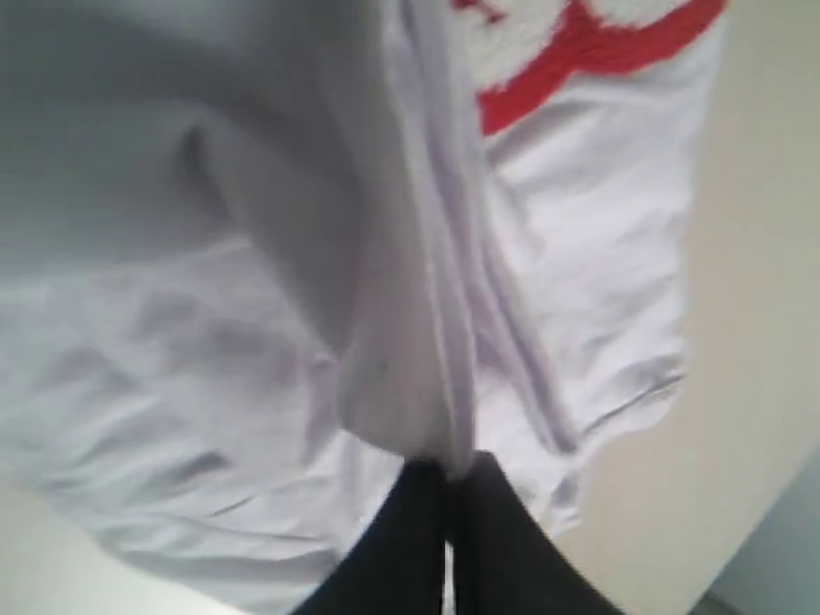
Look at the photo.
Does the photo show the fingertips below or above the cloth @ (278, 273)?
The fingertips appear below the cloth @ (278, 273) in the photo.
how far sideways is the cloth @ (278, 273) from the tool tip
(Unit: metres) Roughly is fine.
0.04 metres left to line up with the cloth @ (278, 273).
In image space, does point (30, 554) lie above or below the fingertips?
In the photo, point (30, 554) is below the fingertips.
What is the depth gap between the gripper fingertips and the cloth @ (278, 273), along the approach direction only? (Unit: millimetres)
41 millimetres from the fingertips.
